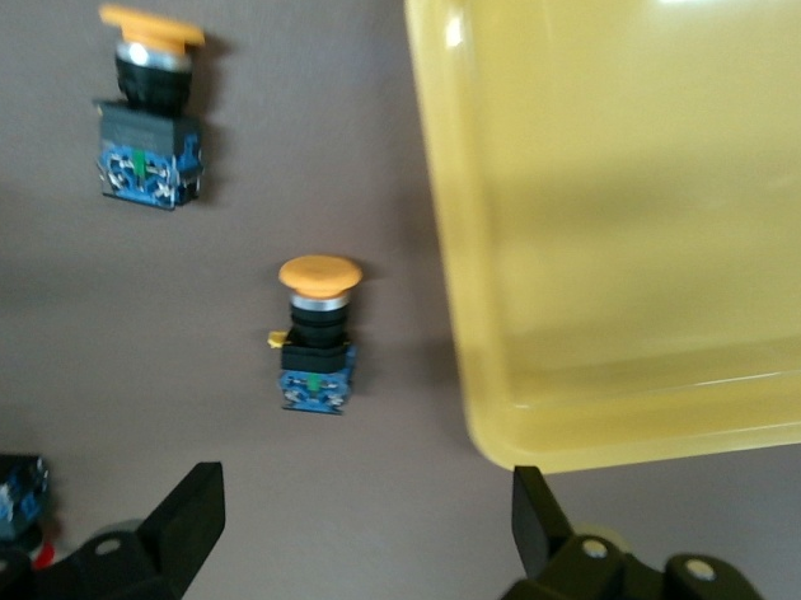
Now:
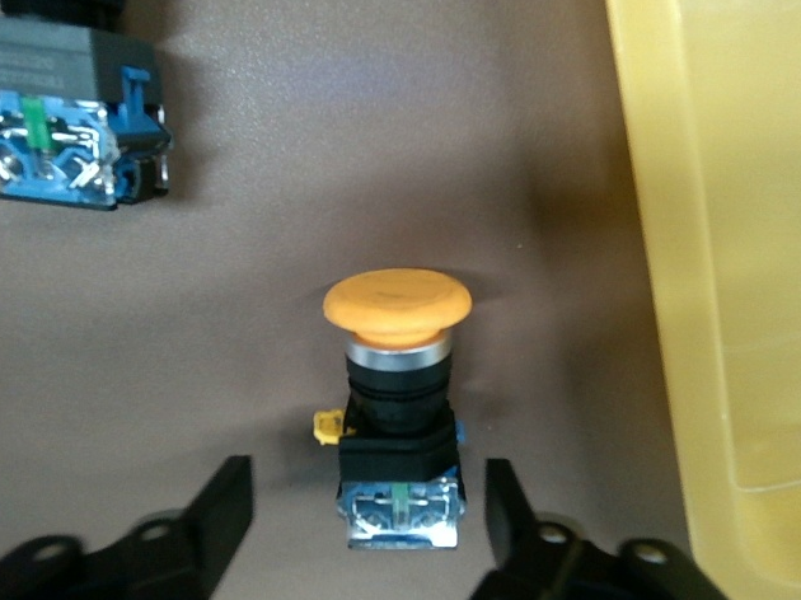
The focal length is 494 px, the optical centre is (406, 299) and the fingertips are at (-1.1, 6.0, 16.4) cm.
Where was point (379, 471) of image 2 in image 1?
[301, 364]
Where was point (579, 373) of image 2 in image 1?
[425, 327]
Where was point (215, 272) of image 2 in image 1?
[221, 245]
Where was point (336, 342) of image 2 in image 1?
[286, 293]
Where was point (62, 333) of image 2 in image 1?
[126, 270]
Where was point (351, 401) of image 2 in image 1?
[291, 326]
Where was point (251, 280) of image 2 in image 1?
[241, 252]
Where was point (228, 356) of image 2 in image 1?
[224, 294]
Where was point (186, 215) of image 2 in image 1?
[207, 211]
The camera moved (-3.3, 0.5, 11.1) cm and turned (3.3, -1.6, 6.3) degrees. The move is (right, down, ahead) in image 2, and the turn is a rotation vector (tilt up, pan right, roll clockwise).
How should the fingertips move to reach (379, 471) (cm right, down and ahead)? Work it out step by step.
Match in image 1: (301, 364)
Lens distortion: small
Corrected for the turn = (301, 364) rotated by (-3.3, 1.6, -6.3) degrees = (324, 403)
Parallax in y = 403 - 471 = -68 px
Pixels from centre = 403 - 299 = 104 px
Depth = (focal length × move down - pixels from centre × move ahead) / parallax = (494 × 0.5 - 104 × 11.1) / (-68) = (247 - 1154.4) / (-68) = -907.4 / (-68) = 13.3 cm
Right of the camera = (x - centre x) × depth / focal length = (379 - 406) × 13.3 / 494 = -0.7 cm
Down from the camera = (y - centre y) × depth / focal length = (471 - 299) × 13.3 / 494 = 4.6 cm
From the fingertips = (right, down, depth) - fingertips = (-0.7, 4.6, 13.3) - (-1.1, 6.0, 16.4) = (0.4, -1.4, -3.1) cm
Between the fingers? maybe
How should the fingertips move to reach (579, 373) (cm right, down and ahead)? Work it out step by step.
Match in image 1: (425, 327)
Lens distortion: small
Corrected for the turn = (425, 327) rotated by (-3.3, 1.6, -6.3) degrees = (443, 353)
Parallax in x = 443 - 579 = -136 px
Pixels from centre = 443 - 406 = 37 px
Depth = (focal length × move right - pixels from centre × move ahead) / parallax = (494 × (-3.3) - 37 × 11.1) / (-136) = (-1630.2 - 410.7) / (-136) = -2040.9 / (-136) = 15.0 cm
Right of the camera = (x - centre x) × depth / focal length = (579 - 406) × 15.0 / 494 = 5.3 cm
Down from the camera = (y - centre y) × depth / focal length = (373 - 299) × 15.0 / 494 = 2.2 cm
From the fingertips = (right, down, depth) - fingertips = (5.3, 2.2, 15.0) - (-1.1, 6.0, 16.4) = (6.4, -3.8, -1.4) cm
Between the fingers? no
